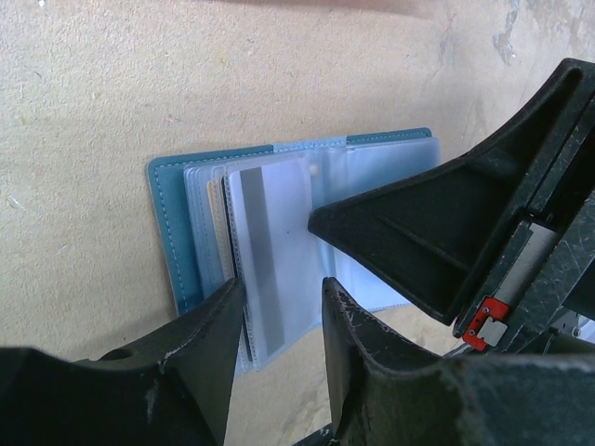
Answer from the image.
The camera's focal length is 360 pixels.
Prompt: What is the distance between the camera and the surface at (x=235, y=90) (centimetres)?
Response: 15.8 cm

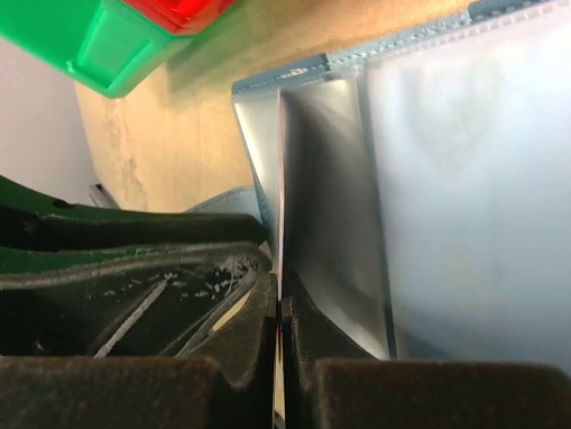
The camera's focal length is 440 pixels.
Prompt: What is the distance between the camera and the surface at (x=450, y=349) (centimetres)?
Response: 9.9 cm

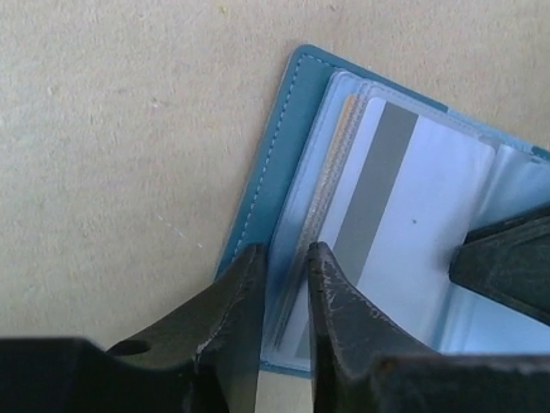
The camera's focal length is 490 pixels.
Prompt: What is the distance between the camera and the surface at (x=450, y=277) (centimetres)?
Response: 16.1 cm

